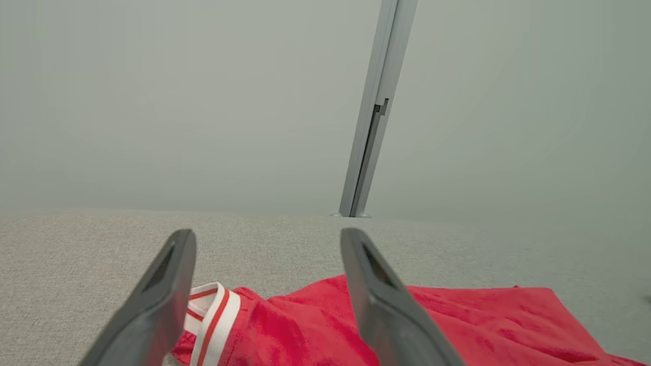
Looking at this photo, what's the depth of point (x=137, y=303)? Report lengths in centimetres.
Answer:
7.3
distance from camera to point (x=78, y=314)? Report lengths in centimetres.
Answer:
25.5
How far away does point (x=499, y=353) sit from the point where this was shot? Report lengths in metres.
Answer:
0.272
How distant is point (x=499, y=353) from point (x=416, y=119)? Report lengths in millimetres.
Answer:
585
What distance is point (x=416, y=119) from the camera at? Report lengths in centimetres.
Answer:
79.7
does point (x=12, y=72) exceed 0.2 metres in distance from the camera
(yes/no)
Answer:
Yes
